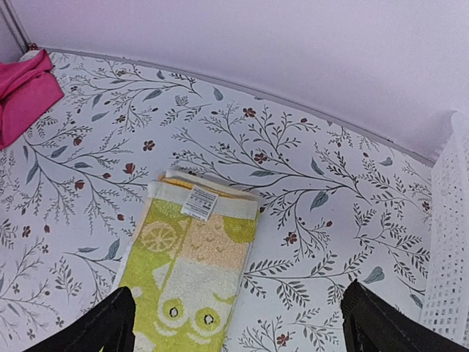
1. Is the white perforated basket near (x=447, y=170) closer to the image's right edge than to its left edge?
Yes.
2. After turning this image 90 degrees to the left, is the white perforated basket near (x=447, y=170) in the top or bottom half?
Top.
